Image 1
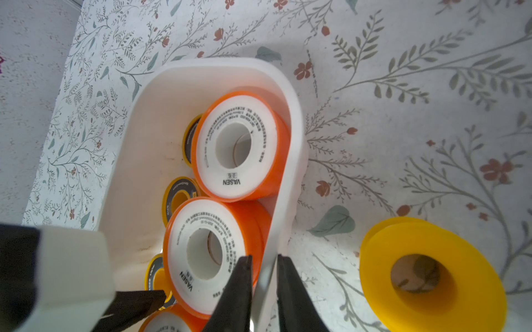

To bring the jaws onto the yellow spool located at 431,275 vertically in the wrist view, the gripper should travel 2.0 centimetres down.
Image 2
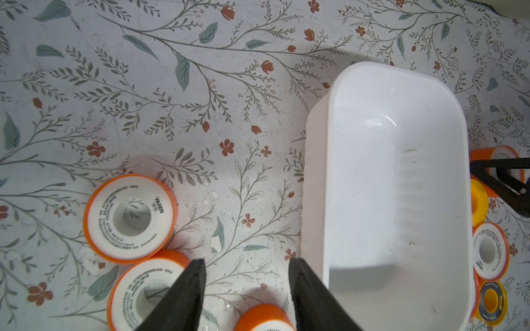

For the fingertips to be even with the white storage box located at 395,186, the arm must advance 13.5 centimetres.
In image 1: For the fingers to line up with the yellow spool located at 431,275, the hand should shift 10.1 centimetres right.
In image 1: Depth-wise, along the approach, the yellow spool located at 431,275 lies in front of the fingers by 1.0 centimetres.
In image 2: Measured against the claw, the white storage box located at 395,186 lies right.
